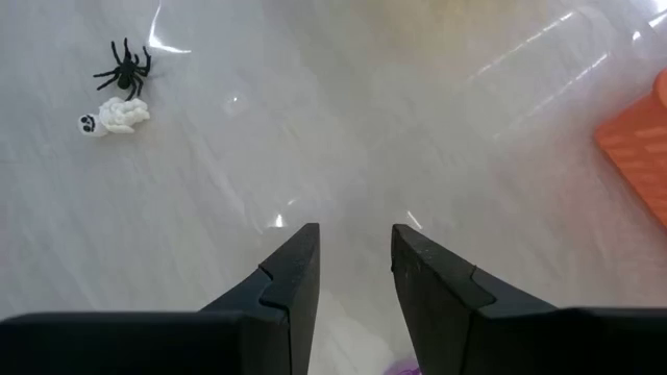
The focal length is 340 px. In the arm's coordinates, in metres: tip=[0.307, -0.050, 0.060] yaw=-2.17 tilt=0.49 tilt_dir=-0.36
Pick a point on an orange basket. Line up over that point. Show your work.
Orange basket: pixel (631, 136)
Where the gripper would land: (368, 237)
Error right in the image ~ 0.113 m
Error up in the image ~ 0.044 m
Image right, in the arm's axes = (cos(yaw), sin(yaw)) = (cos(-2.17), sin(-2.17)) = (-0.564, -0.826)
Image up, in the arm's axes = (-sin(yaw), cos(yaw)) = (0.826, -0.564)
Move = error right * image right + error up * image up = 0.113 * (-0.564, -0.826) + 0.044 * (0.826, -0.564) = (-0.027, -0.118) m
Goal = tip + move = (0.307, -0.050) + (-0.027, -0.118) = (0.280, -0.168) m
Length of the move = sqrt((-0.027)**2 + (-0.118)**2) = 0.121 m
Already lined up (within 0.02 m)? 0.121 >= 0.02, so no
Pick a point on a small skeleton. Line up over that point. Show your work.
Small skeleton: pixel (123, 114)
Where the gripper would land: (368, 237)
Error right in the image ~ -0.128 m
Error up in the image ~ 0.063 m
Image right, in the arm's axes = (cos(yaw), sin(yaw)) = (cos(-2.17), sin(-2.17)) = (-0.564, -0.826)
Image up, in the arm's axes = (-sin(yaw), cos(yaw)) = (0.826, -0.564)
Move = error right * image right + error up * image up = -0.128 * (-0.564, -0.826) + 0.063 * (0.826, -0.564) = (0.124, 0.070) m
Goal = tip + move = (0.307, -0.050) + (0.124, 0.070) = (0.431, 0.020) m
Length of the move = sqrt(0.124**2 + 0.070**2) = 0.142 m
Already lined up (within 0.02 m)? 0.142 >= 0.02, so no
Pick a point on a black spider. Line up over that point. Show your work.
Black spider: pixel (128, 68)
Where the gripper would land: (368, 237)
Error right in the image ~ -0.131 m
Error up in the image ~ 0.091 m
Image right, in the arm's axes = (cos(yaw), sin(yaw)) = (cos(-2.17), sin(-2.17)) = (-0.564, -0.826)
Image up, in the arm's axes = (-sin(yaw), cos(yaw)) = (0.826, -0.564)
Move = error right * image right + error up * image up = -0.131 * (-0.564, -0.826) + 0.091 * (0.826, -0.564) = (0.149, 0.057) m
Goal = tip + move = (0.307, -0.050) + (0.149, 0.057) = (0.456, 0.007) m
Length of the move = sqrt(0.149**2 + 0.057**2) = 0.160 m
Already lined up (within 0.02 m)? 0.160 >= 0.02, so no
